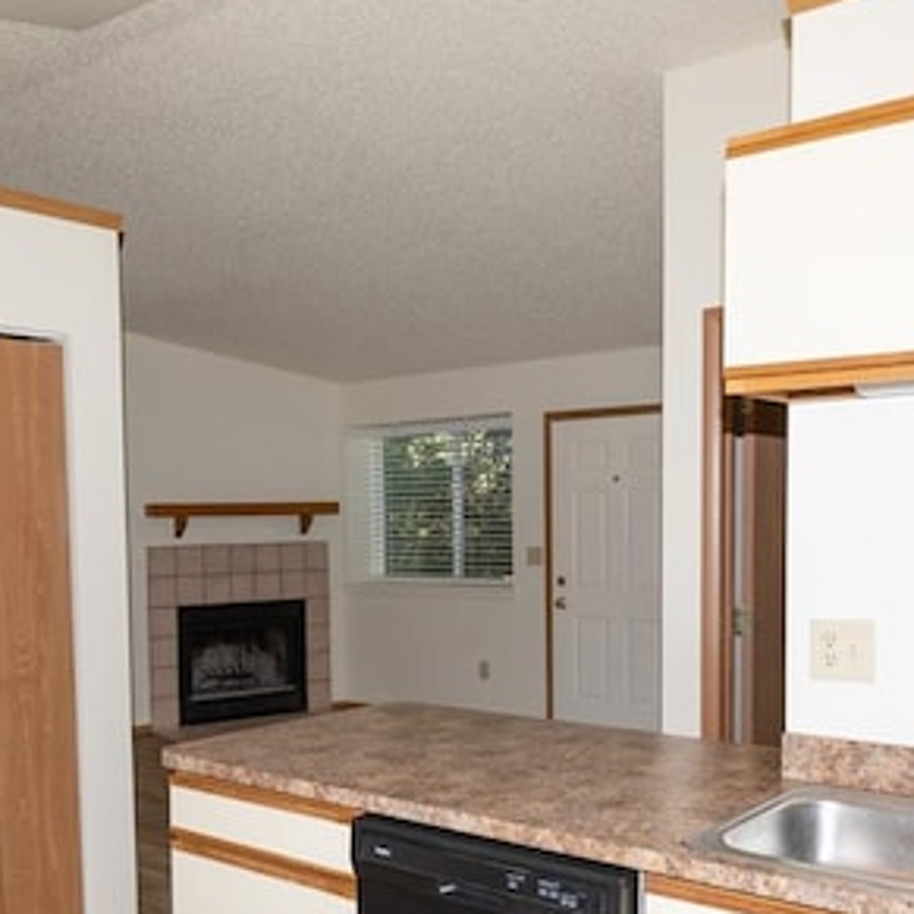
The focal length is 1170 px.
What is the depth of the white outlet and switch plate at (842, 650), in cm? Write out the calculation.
Endpoints: (809, 650), (875, 650)
Physical span ≈ 13.1 cm
Apparent span = 875 - 809 = 66 px
Depth = focal length · physical span / apparent span = 1170 · 13.1 / 66 = 232.2 cm
